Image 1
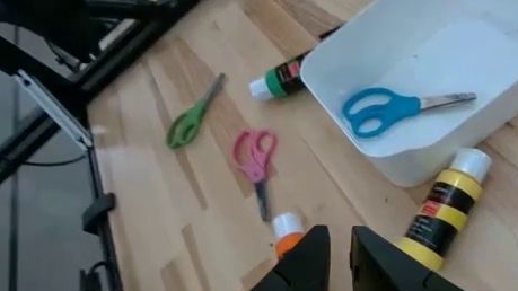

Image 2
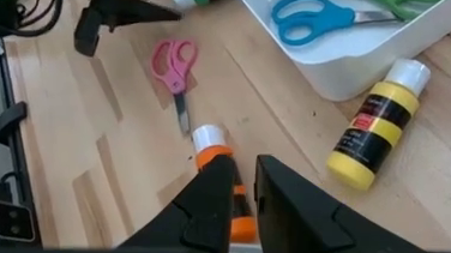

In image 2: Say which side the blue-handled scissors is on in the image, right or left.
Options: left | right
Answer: right
